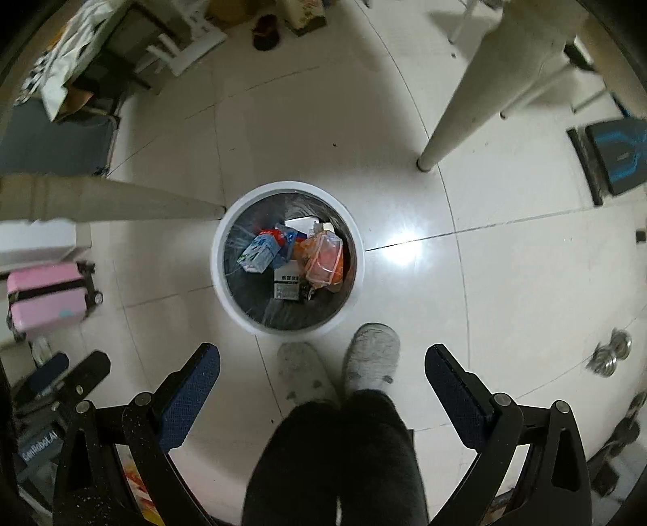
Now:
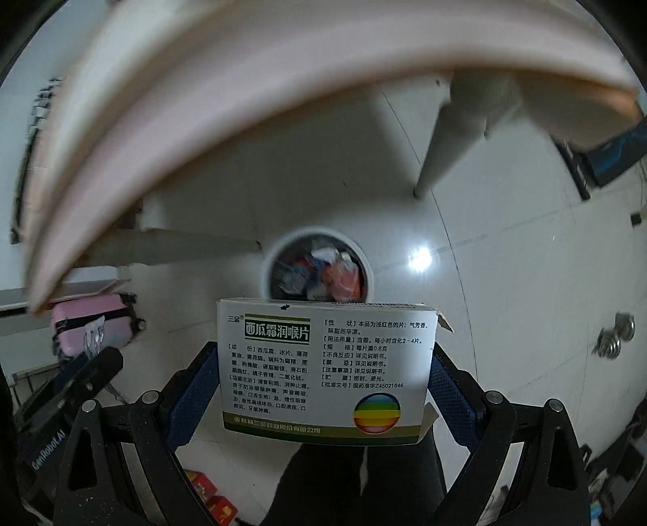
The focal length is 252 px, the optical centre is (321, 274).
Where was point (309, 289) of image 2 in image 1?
[277, 267]
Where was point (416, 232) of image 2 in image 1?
[416, 210]
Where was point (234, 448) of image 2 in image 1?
[194, 440]
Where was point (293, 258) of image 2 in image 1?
[260, 226]
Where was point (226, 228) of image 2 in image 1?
[191, 190]
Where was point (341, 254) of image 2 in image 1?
[322, 225]
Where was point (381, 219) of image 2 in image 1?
[375, 189]
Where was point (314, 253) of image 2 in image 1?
[288, 221]
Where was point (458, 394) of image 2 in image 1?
on the gripper
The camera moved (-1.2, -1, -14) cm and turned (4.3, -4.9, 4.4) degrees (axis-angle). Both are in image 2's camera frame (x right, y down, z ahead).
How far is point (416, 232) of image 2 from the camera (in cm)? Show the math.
Match in image 1: (416, 210)
Lens distortion: too large to triangulate
Depth ~ 68.2 cm
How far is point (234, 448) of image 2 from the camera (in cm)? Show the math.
Match in image 1: (194, 440)
Lens distortion: too large to triangulate
Depth ~ 94.5 cm
